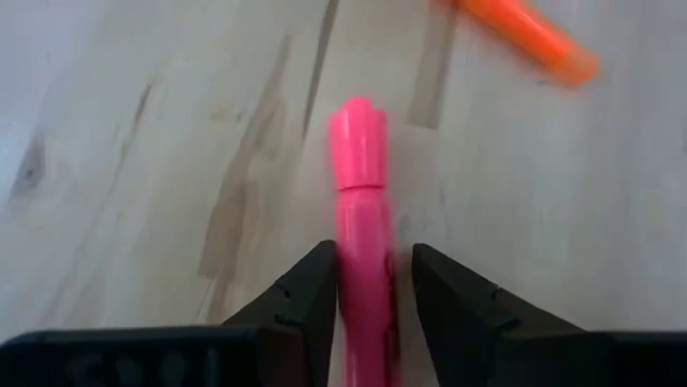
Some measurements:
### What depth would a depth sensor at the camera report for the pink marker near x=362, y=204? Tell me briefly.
4.1 inches from the camera.

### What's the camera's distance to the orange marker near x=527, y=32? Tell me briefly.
The orange marker near x=527, y=32 sits about 4.7 inches away.

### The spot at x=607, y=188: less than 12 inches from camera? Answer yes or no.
Yes.

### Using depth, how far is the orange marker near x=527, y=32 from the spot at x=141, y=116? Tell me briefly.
Roughly 5.3 inches in a straight line.

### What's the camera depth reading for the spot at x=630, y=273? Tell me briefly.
Maybe 4.6 inches.

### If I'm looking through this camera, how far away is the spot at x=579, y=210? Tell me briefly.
It's 4.7 inches away.

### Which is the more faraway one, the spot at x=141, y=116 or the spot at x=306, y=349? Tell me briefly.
The spot at x=141, y=116 is further away.

